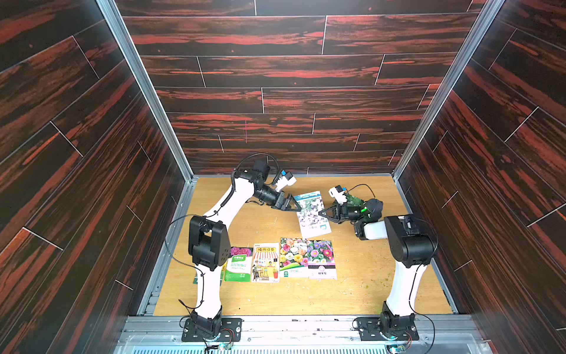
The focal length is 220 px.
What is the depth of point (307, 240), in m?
0.970
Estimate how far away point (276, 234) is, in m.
0.997
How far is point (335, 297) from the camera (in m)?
0.837
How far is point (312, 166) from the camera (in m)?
1.207
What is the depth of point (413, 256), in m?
0.551
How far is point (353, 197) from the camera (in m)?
1.126
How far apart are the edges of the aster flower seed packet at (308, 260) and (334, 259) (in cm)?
11.4
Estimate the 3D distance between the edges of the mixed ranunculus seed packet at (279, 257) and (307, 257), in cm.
11.8
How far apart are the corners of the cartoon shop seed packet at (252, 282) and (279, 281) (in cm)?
11.0
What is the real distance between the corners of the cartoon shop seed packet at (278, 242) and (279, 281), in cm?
16.6
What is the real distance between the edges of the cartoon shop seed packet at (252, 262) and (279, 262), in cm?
11.4
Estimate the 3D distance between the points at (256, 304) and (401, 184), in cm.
101.3
